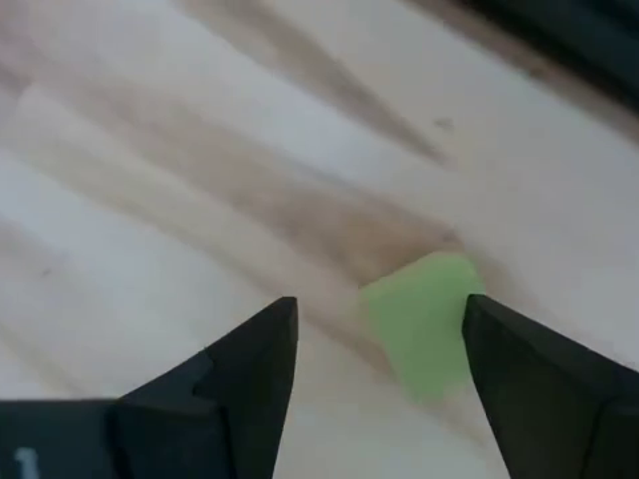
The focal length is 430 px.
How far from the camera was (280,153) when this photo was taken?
0.14 meters

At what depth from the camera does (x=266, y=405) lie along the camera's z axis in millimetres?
78

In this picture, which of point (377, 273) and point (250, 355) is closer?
point (250, 355)

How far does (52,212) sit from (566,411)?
0.15m

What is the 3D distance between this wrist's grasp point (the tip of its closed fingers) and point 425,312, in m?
0.02

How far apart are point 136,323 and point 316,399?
0.207 ft

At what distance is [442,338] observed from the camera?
0.13 metres

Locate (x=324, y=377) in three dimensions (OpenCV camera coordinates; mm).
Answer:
(2, 44, 137)

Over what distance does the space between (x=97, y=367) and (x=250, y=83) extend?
0.344ft

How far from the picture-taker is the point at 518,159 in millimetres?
133

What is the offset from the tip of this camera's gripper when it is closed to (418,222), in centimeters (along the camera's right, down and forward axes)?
(1.5, -2.5, 2.7)

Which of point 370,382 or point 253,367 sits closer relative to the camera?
point 253,367

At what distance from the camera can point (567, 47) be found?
12.5 cm

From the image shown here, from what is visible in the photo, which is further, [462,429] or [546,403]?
[462,429]

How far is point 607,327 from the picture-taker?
0.425 ft

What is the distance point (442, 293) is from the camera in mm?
126

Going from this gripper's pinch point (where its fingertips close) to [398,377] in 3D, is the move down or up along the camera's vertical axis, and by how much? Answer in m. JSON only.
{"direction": "down", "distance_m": 0.023}

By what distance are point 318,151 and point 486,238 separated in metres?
0.06

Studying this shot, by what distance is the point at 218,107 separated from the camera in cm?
14.1

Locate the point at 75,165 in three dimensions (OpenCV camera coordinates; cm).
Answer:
(-8.0, -2.4, 14.4)

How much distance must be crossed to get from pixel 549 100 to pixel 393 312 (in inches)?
3.28

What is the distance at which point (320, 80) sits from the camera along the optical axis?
13.8cm

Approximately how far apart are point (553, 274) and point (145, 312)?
131 millimetres

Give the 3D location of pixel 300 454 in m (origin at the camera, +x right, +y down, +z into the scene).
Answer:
(-0.006, 0.069, 0.137)

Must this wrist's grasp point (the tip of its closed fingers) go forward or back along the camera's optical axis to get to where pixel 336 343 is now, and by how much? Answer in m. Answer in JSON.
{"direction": "forward", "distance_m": 0.028}
